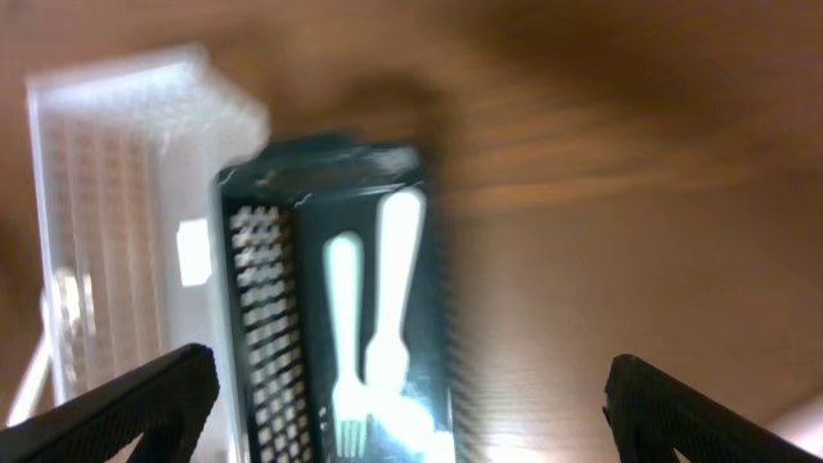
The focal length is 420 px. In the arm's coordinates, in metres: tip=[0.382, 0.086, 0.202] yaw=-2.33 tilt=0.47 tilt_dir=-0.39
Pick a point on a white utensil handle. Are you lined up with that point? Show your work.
White utensil handle: pixel (343, 246)
Where the gripper would land: (461, 281)
Offset right in the image ≈ -0.086 m
Offset up in the image ≈ 0.025 m
Image right, in the arm's axes = (cos(yaw), sin(yaw)) = (cos(-2.33), sin(-2.33)) = (-0.688, -0.725)
Image up, in the arm's axes = (-sin(yaw), cos(yaw)) = (0.725, -0.688)
Move = offset right × image right + offset up × image up = -0.086 × (-0.688, -0.725) + 0.025 × (0.725, -0.688) = (0.077, 0.045) m
Goal = tip + move = (0.382, 0.086) + (0.077, 0.045) = (0.459, 0.131) m
Distance to move = √(0.077² + 0.045²) = 0.089 m
Lined up (within 0.02 m)? 0.089 ≥ 0.02, so no
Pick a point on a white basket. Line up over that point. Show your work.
White basket: pixel (142, 121)
Where the gripper would land: (461, 281)
Offset right in the image ≈ -0.221 m
Offset up in the image ≈ 0.112 m
Image right, in the arm's axes = (cos(yaw), sin(yaw)) = (cos(-2.33), sin(-2.33)) = (-0.688, -0.725)
Image up, in the arm's axes = (-sin(yaw), cos(yaw)) = (0.725, -0.688)
Move = offset right × image right + offset up × image up = -0.221 × (-0.688, -0.725) + 0.112 × (0.725, -0.688) = (0.233, 0.083) m
Goal = tip + move = (0.382, 0.086) + (0.233, 0.083) = (0.615, 0.169) m
Distance to move = √(0.233² + 0.083²) = 0.247 m
Already lined up (within 0.02 m)? 0.247 ≥ 0.02, so no
